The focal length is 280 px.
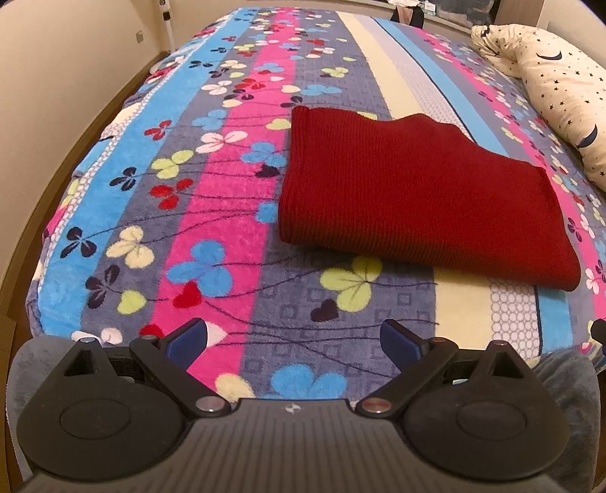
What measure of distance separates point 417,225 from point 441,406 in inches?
10.73

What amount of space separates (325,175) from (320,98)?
0.309 meters

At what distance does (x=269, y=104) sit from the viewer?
1.657ft

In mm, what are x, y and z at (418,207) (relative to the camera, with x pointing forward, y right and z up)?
(314, 149, 56)

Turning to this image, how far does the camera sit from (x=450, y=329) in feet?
0.957

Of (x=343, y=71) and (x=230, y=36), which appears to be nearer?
(x=343, y=71)

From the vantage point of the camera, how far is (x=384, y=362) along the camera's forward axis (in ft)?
0.903

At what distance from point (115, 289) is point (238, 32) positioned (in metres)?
1.012

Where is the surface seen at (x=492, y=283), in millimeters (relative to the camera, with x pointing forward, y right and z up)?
(321, 273, -42)

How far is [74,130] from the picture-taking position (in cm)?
104.6

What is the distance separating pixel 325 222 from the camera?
0.286 m

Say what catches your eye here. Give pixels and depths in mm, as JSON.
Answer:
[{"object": "floral striped bed blanket", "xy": [227, 190], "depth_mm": 374}]

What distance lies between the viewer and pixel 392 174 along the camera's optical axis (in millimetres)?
339

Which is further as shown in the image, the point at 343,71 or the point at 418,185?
the point at 343,71

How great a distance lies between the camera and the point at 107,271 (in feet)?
0.984

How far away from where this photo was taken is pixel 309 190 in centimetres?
30.5

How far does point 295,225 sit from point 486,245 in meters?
0.247

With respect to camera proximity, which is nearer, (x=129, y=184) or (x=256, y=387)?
(x=256, y=387)
